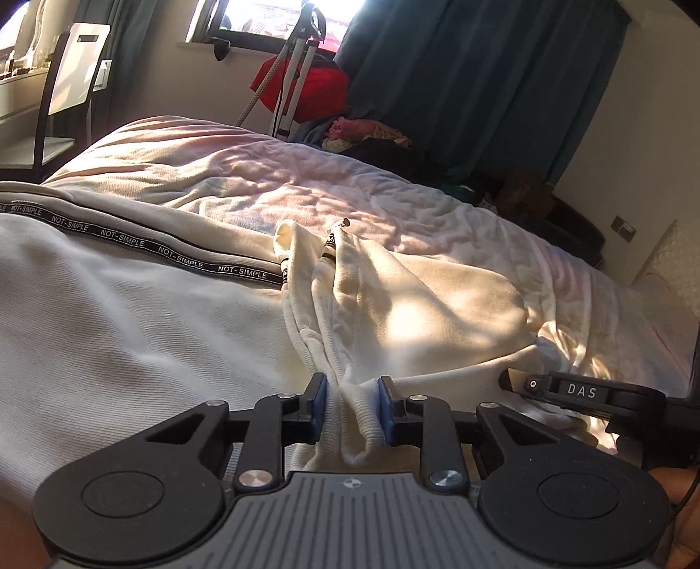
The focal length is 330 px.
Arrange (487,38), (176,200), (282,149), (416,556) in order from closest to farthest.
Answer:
1. (416,556)
2. (176,200)
3. (282,149)
4. (487,38)

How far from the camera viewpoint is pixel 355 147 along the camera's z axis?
1.157 meters

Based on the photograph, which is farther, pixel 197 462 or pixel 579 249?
pixel 579 249

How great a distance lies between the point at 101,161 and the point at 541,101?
1998 millimetres

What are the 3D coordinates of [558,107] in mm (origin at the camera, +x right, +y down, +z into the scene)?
(1189, -1140, 1374)

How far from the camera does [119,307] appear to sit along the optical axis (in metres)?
0.173

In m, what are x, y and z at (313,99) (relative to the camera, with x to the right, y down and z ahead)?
(-0.168, -0.824, 1.131)

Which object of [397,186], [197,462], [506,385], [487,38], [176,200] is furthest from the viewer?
[487,38]

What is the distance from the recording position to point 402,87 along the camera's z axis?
1.331m

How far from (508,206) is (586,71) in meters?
1.138

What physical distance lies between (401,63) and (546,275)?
1331mm

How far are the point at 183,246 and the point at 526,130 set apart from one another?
6.266 feet

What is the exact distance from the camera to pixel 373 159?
1.125 meters

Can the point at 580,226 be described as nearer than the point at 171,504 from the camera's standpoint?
No

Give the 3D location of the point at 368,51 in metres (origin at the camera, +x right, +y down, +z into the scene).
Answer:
(0.061, -1.192, 1.211)

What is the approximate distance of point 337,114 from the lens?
1.303m

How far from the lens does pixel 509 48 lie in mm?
1189

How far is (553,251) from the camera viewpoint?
636mm

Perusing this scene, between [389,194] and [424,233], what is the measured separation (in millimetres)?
133

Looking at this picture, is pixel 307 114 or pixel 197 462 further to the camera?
pixel 307 114

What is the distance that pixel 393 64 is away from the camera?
125.8 centimetres

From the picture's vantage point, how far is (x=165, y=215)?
25.8 cm

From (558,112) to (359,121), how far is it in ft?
3.995
